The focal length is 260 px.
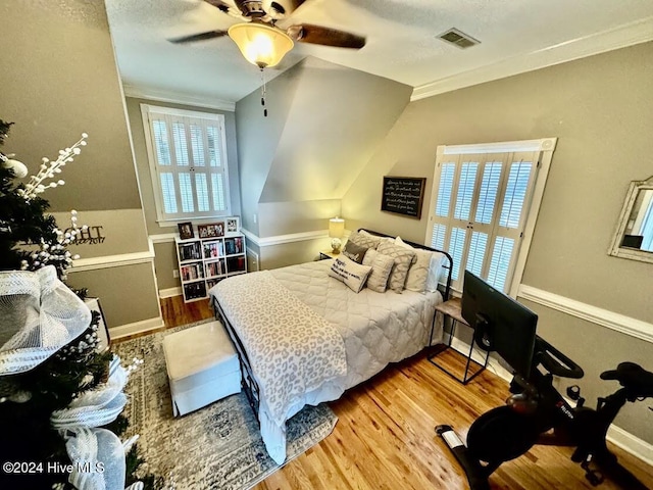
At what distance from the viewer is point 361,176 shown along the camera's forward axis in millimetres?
3684

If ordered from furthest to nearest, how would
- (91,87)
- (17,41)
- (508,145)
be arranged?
(508,145) > (91,87) > (17,41)

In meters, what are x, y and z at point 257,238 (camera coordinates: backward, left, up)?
(-3.69, 0.98, 0.09)

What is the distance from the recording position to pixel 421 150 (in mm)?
2822

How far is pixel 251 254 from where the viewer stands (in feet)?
13.2

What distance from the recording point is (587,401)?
76.6 inches

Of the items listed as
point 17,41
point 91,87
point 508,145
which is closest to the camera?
point 17,41

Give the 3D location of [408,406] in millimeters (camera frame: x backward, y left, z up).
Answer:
(-2059, -651, -1281)

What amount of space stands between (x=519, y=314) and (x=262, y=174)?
2950 millimetres

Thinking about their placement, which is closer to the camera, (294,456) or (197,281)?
(294,456)

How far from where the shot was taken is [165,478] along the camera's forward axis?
153 centimetres

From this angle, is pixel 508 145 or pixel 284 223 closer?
pixel 508 145

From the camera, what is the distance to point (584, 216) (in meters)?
1.83

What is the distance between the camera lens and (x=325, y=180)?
369 cm

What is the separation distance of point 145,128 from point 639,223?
181 inches

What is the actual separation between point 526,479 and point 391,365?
3.66ft

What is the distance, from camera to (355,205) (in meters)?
3.88

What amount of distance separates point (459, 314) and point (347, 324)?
42.8 inches

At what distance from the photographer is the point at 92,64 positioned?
1.67m

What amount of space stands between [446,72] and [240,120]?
2554 mm

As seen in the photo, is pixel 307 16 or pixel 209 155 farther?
pixel 209 155

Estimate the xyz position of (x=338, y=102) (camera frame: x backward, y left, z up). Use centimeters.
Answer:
(-261, -12, 143)

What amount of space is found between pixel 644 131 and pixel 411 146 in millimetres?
1714
